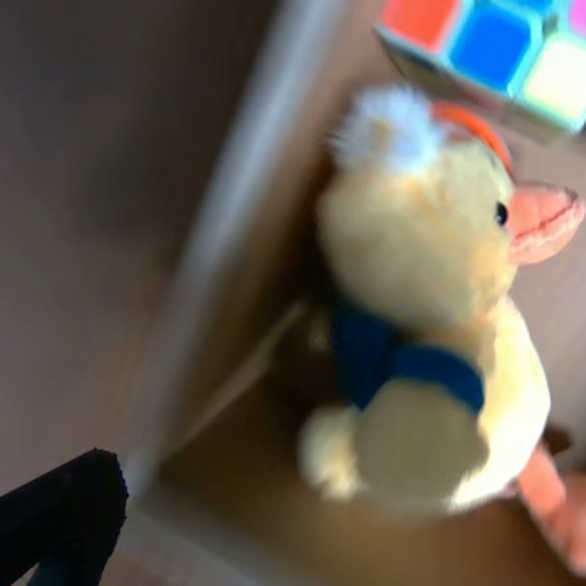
Q: How much up or down, in end-effector terms, separates the jaws' aim from the yellow toy at 432,227 (centimeters)?
A: 3.1 up
Q: How far does the yellow toy at 432,227 lie from the point of view of this shot (centimeters)? Just the number.
A: 12.6
Q: On which side, left or right, of the fingers is the yellow toy at 432,227?
A: right
